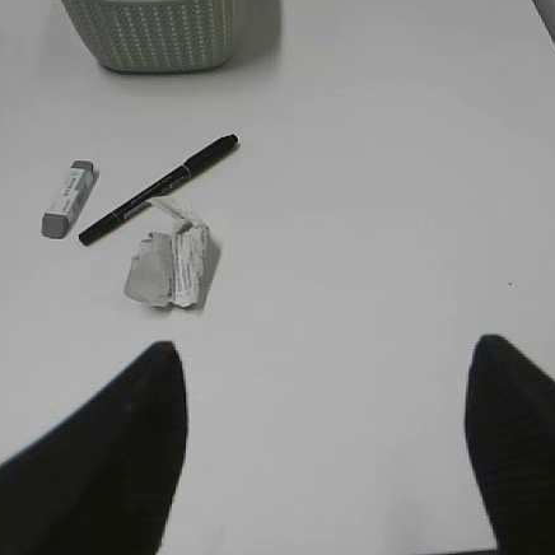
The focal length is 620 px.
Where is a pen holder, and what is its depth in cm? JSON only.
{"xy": [140, 22], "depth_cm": 47.9}
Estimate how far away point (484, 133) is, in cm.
49.5
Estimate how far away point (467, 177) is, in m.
0.47
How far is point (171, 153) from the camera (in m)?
0.47
